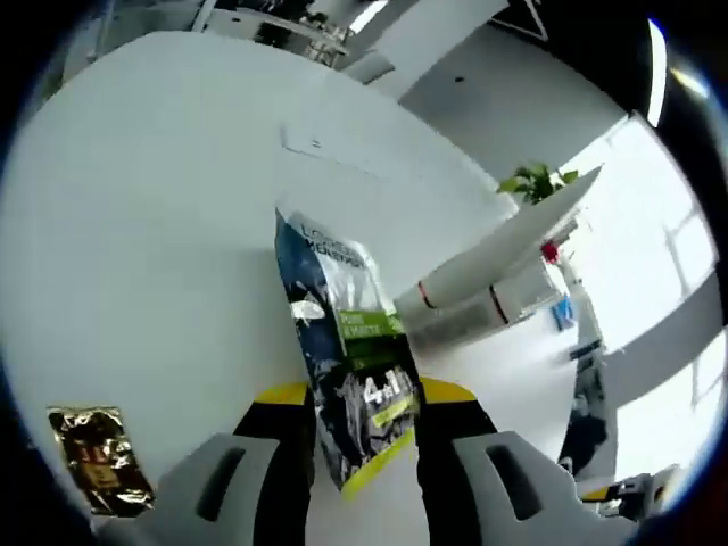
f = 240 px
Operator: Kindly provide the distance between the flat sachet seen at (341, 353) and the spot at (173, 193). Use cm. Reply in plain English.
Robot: Measured point to point, the flat sachet seen at (341, 353) and the spot at (173, 193) are 15.9 cm apart.
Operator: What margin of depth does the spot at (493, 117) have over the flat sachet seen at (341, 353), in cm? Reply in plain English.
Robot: In this image, the spot at (493, 117) is behind the flat sachet seen at (341, 353) by roughly 187.3 cm.
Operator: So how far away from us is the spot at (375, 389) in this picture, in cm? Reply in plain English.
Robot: Along the camera's viewing axis, the spot at (375, 389) is 13.2 cm out.
